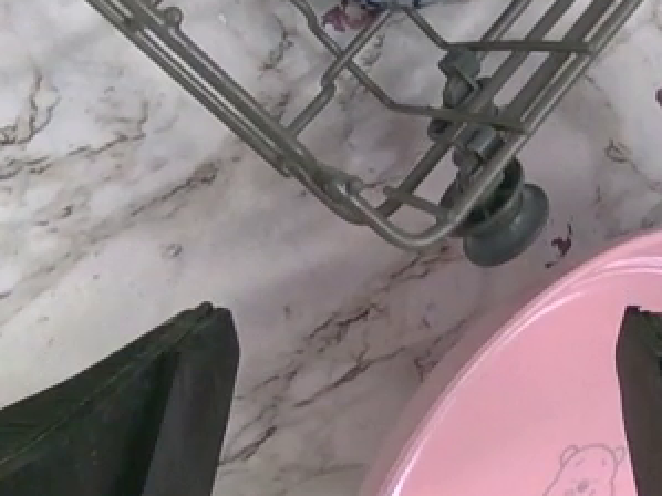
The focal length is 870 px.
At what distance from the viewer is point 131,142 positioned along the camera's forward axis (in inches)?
11.60

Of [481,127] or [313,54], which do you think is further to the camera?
[313,54]

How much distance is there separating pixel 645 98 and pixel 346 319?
16.0 centimetres

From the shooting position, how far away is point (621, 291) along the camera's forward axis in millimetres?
244

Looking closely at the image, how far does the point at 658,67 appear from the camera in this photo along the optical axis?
356 millimetres

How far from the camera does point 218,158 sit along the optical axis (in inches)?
11.99

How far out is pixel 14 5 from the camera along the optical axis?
10.78 inches

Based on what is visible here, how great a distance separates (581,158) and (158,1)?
17.9 cm

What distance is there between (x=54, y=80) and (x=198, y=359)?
17.3 centimetres

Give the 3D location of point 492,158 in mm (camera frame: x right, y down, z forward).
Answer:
(44, -24, 229)

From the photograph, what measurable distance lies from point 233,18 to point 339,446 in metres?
0.167

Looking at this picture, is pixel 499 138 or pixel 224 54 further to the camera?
pixel 224 54

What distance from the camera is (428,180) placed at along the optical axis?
332mm

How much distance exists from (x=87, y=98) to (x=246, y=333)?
0.322ft

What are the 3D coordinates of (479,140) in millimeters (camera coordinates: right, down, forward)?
(41, -29, 235)

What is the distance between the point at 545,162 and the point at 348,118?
0.088 metres

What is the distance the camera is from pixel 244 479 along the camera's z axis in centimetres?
33.8

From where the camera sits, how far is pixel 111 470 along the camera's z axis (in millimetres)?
107

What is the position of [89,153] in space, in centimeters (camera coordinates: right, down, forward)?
(-7.6, -3.0, 29.1)

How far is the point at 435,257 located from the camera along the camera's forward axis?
0.342 meters
